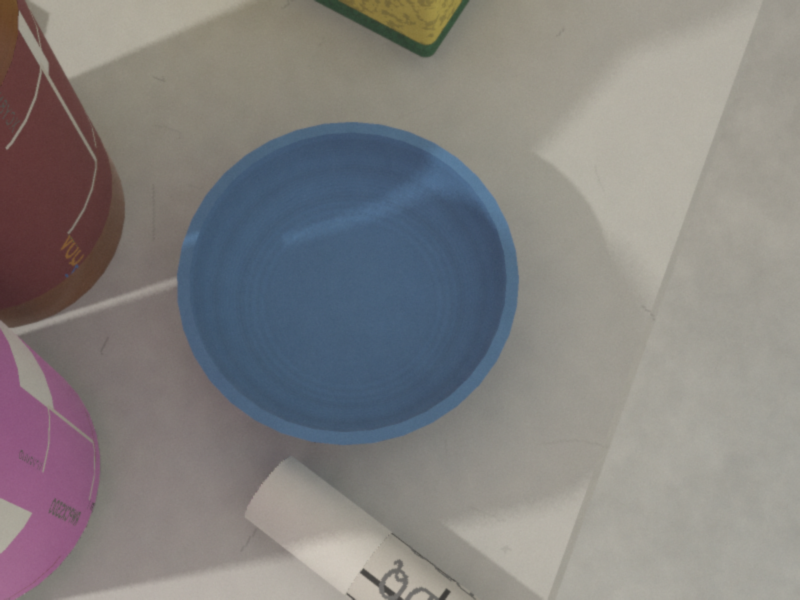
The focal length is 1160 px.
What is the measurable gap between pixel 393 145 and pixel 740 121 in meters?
1.13

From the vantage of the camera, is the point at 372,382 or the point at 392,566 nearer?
the point at 392,566

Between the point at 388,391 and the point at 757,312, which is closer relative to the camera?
the point at 388,391

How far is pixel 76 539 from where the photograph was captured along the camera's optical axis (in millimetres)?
279

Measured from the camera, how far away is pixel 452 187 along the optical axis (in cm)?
29.6

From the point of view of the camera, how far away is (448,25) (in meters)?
0.33

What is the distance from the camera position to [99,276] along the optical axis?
1.005ft

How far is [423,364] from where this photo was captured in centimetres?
29.4

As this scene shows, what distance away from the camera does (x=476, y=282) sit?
11.65 inches

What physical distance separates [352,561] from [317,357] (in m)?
0.06

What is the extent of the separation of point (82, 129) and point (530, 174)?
0.389ft

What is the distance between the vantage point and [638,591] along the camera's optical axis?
117.7cm

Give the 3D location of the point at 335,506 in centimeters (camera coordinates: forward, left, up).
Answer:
(27.2, 1.5, -4.8)

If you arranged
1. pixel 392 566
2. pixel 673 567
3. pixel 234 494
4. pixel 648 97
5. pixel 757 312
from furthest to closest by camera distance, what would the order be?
pixel 757 312 → pixel 673 567 → pixel 648 97 → pixel 234 494 → pixel 392 566

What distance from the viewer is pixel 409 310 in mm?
300

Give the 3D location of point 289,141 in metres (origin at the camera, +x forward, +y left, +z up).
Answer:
(0.293, 0.028, 0.040)

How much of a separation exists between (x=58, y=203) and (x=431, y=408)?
9.8 centimetres
